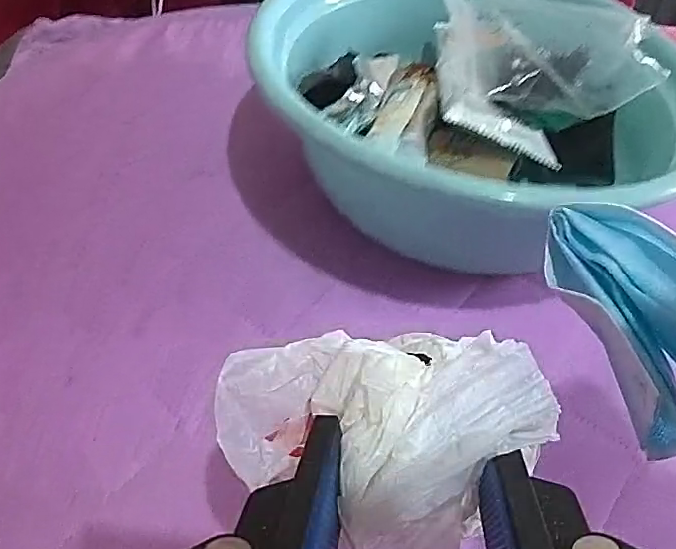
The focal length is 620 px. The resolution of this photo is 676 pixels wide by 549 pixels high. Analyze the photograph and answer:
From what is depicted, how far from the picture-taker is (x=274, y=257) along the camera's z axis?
0.329 m

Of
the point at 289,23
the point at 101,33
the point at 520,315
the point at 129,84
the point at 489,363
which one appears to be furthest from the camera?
the point at 101,33

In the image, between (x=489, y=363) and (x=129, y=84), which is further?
(x=129, y=84)

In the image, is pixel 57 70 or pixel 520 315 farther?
pixel 57 70

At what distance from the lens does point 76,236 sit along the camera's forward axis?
32.8 centimetres

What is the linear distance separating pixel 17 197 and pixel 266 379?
0.925 ft

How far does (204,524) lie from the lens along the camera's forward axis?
0.237 meters

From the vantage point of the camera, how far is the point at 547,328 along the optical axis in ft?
1.003

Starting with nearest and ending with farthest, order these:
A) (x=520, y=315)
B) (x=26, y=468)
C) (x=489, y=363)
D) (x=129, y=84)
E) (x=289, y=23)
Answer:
(x=489, y=363) < (x=26, y=468) < (x=520, y=315) < (x=289, y=23) < (x=129, y=84)

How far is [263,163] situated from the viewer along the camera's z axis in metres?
0.377

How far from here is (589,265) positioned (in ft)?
0.543

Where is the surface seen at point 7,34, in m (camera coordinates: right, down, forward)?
(-0.560, -0.393, 0.862)

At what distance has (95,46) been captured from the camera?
44.5 cm

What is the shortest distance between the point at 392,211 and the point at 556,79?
0.138 metres

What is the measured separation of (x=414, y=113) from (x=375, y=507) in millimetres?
278

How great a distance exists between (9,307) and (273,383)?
0.223m

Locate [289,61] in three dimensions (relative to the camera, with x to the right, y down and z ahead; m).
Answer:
(-0.029, -0.120, 0.332)

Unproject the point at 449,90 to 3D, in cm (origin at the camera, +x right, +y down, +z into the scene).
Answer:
(6.4, -10.8, 34.4)

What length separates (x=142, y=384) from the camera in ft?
0.902

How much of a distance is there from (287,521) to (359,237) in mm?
264

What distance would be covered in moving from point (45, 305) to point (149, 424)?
0.301ft

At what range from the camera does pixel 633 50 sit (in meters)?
0.296

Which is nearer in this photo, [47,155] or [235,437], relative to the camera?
[235,437]
